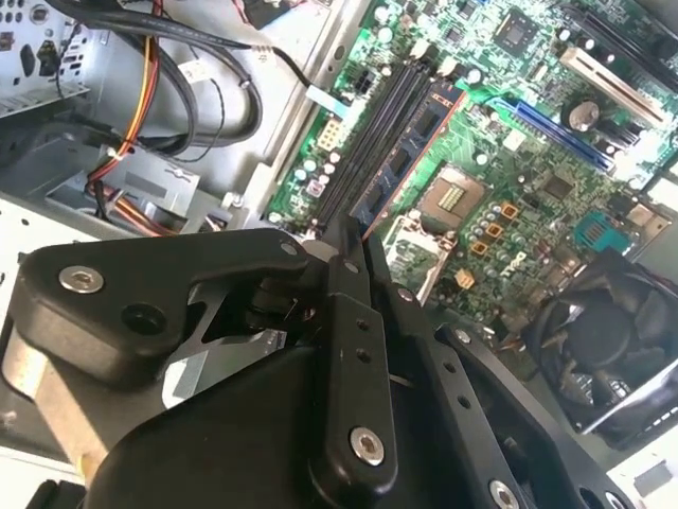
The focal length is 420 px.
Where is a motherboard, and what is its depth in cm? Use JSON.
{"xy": [502, 143], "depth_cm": 30.1}
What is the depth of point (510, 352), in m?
0.346
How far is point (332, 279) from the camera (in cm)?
10.8
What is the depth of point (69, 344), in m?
0.063
